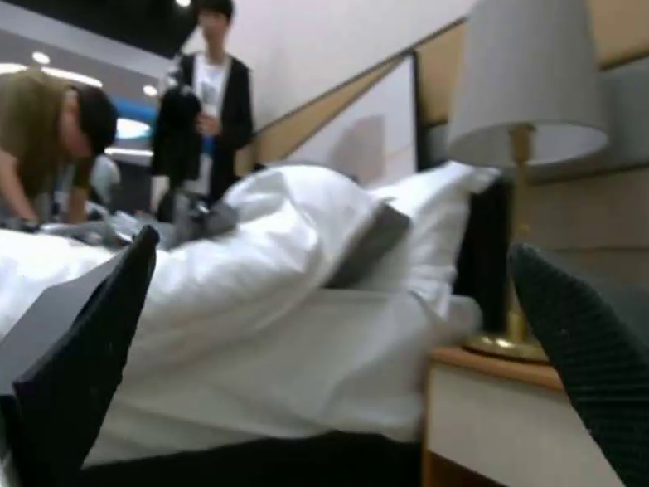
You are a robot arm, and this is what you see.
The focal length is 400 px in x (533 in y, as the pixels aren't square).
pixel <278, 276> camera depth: 66.5 centimetres
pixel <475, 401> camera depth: 78.4 centimetres
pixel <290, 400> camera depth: 68.2 centimetres
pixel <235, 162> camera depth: 225.3 centimetres
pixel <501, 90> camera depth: 78.8 centimetres
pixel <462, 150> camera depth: 97.1 centimetres
